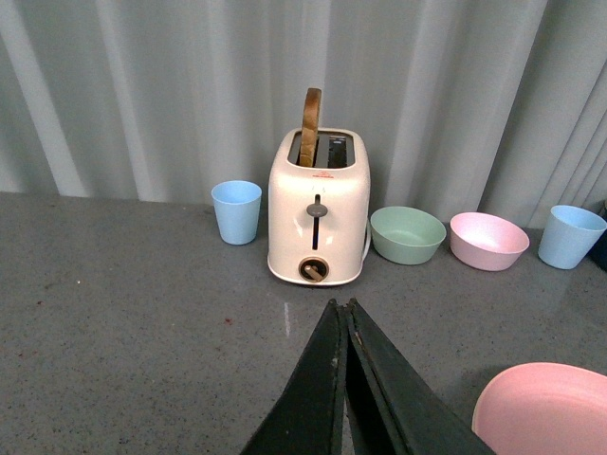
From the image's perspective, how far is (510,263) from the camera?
0.575m

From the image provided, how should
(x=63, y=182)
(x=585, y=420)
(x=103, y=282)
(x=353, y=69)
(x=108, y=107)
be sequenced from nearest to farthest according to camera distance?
(x=585, y=420) < (x=103, y=282) < (x=353, y=69) < (x=108, y=107) < (x=63, y=182)

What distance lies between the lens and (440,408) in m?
0.063

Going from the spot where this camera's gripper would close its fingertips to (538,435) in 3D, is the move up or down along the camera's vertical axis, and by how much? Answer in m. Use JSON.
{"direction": "down", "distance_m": 0.171}

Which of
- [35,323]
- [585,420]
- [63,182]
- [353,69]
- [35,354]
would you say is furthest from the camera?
[63,182]

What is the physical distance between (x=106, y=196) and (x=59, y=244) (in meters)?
0.174

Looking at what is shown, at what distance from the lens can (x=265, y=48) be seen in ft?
1.942

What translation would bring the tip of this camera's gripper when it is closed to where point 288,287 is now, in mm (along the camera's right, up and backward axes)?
(-29, -55, -430)

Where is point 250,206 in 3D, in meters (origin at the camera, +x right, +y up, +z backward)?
(-0.079, 0.041, -0.573)

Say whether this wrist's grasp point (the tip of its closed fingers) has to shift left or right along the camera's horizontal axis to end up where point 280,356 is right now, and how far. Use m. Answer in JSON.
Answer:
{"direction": "left", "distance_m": 0.035}

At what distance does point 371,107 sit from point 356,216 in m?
0.262

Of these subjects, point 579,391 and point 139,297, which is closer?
point 579,391

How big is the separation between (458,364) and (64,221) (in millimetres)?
656

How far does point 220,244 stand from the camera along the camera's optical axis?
24.27 inches

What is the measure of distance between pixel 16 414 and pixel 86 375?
0.205 ft

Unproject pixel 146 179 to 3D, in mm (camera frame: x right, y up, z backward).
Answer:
(-288, 99, -694)

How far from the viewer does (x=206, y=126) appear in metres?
0.640

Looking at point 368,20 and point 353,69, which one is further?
point 353,69

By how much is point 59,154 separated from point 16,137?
0.102 meters

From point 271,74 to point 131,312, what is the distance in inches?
16.56

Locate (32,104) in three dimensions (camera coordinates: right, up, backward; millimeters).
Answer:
(-449, 214, -623)

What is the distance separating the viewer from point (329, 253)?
481 millimetres

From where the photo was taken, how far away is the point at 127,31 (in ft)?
1.824

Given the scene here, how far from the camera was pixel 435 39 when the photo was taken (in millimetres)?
546

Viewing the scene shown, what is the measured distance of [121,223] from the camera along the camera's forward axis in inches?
25.90

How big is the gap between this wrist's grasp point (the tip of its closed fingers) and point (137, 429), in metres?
0.336

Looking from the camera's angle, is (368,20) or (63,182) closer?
(368,20)
